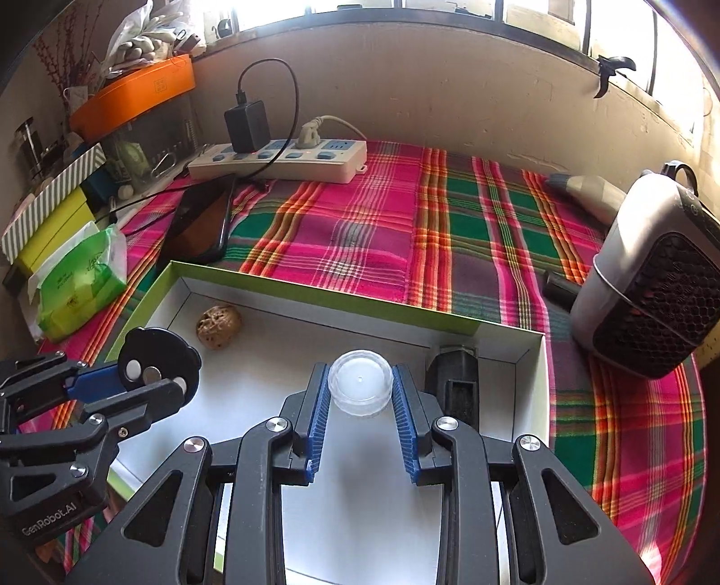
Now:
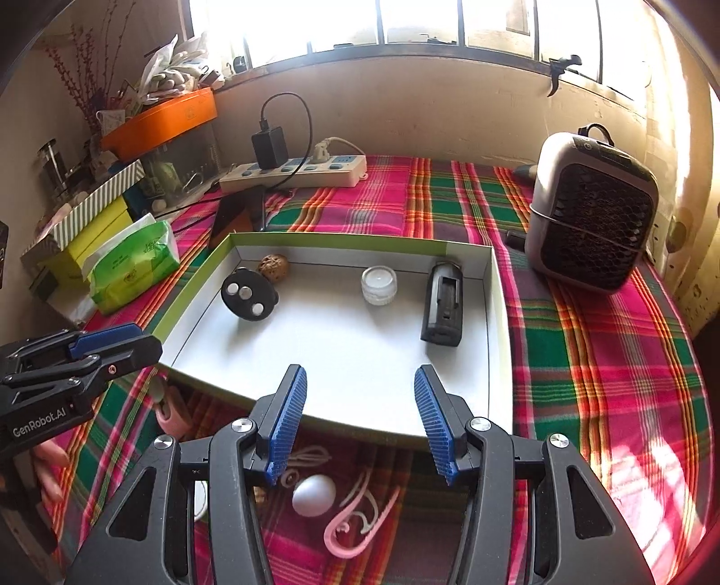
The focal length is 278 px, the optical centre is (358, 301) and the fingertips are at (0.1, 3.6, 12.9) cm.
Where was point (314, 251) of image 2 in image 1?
[279, 298]
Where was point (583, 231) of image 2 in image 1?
[655, 319]
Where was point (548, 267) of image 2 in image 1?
[598, 348]
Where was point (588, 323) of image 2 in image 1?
[622, 420]
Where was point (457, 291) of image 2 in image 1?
[474, 400]
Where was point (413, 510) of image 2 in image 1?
out of view
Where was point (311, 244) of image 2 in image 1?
[274, 288]
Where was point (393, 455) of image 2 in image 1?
out of view
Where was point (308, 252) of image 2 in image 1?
[270, 301]
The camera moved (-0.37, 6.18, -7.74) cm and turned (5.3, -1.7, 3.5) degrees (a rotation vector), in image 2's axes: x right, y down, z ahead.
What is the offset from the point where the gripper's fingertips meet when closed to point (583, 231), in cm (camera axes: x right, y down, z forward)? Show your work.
Match in image 1: (655, 319)
Lens distortion: too large to triangulate
Depth ≈ 15.9 cm
Right of the camera ≈ 17.7 cm
Down from the camera ≈ -5.6 cm
From the fingertips = (right, down, depth) - fingertips = (17.7, -5.6, 15.9) - (0.1, 3.6, 12.9) = (17.6, -9.2, 3.0) cm
Is that point where the fingertips would close? no
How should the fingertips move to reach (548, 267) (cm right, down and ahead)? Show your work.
Match in image 1: (598, 348)
Lens distortion: too large to triangulate
Depth ≈ 19.8 cm
Right of the camera ≈ 16.5 cm
Down from the camera ≈ -3.0 cm
From the fingertips = (right, down, depth) - fingertips = (16.5, -3.0, 19.8) - (0.1, 3.6, 12.9) = (16.4, -6.6, 6.9) cm
Is that point where the fingertips would close? no
